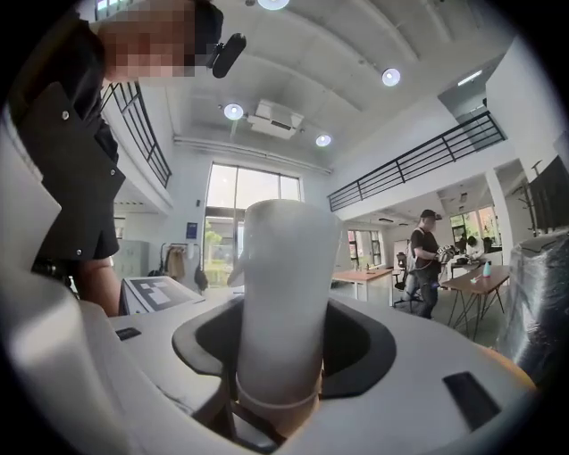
farther of the spot at pixel <380, 169> and the spot at pixel <400, 263> - the spot at pixel <400, 263>
small blue sign position in the image - <191, 230>
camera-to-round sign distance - no round sign visible
